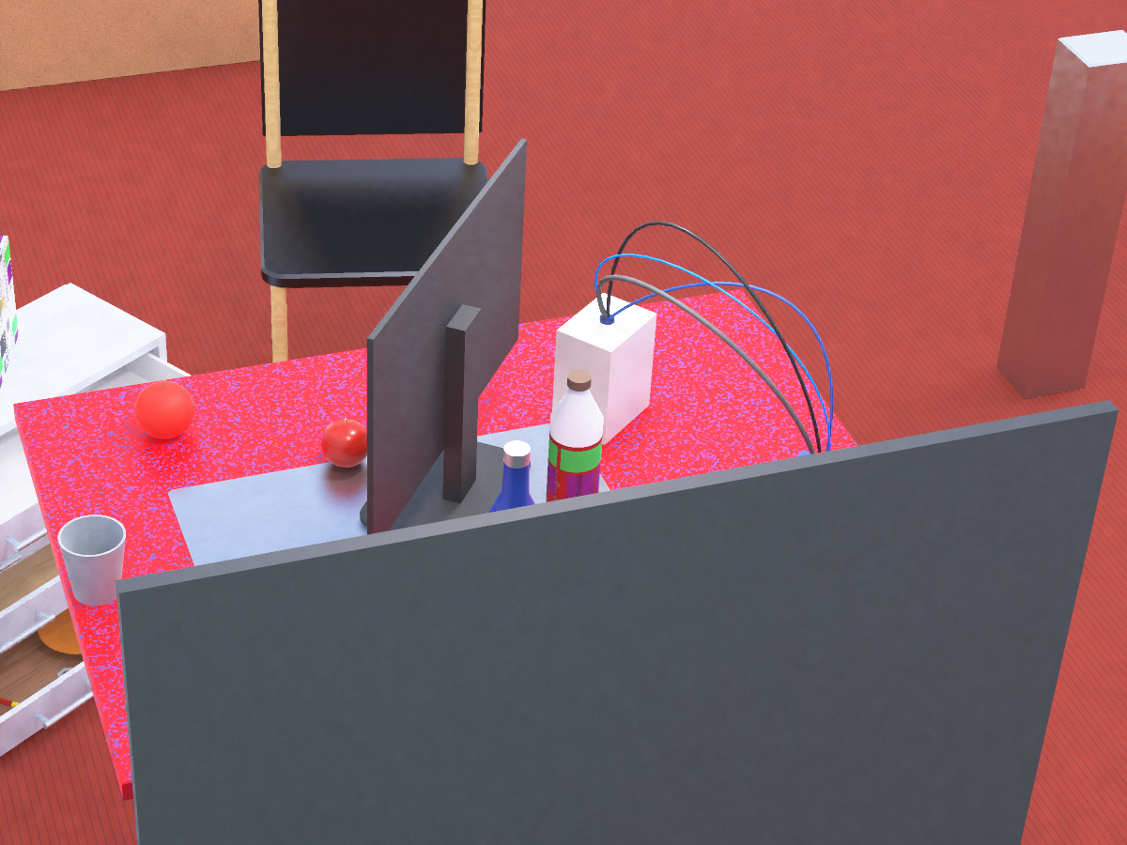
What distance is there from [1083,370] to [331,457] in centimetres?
221.2

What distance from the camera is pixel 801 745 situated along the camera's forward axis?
274.3 centimetres

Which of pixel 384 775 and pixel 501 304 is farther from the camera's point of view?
pixel 501 304

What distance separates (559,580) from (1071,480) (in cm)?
60.6

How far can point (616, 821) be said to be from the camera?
2710 mm

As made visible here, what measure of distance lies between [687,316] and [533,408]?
13.08 inches

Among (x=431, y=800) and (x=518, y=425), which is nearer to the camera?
(x=431, y=800)

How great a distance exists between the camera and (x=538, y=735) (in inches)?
101.76

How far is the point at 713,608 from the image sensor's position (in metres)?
2.564

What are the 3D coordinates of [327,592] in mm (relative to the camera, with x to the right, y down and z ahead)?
(-236, 170, 2363)

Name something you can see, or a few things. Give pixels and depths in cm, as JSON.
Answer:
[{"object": "monitor", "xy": [445, 366], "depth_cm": 296.1}, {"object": "bottle", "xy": [575, 441], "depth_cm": 298.5}]

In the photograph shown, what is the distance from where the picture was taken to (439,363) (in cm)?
293.7

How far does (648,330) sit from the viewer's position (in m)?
3.198

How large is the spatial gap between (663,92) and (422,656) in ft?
11.727

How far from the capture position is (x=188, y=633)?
233.2cm

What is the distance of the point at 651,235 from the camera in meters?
5.299

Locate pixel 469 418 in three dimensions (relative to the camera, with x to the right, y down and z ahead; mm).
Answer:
(-120, -5, 3023)

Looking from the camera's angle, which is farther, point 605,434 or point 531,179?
point 531,179
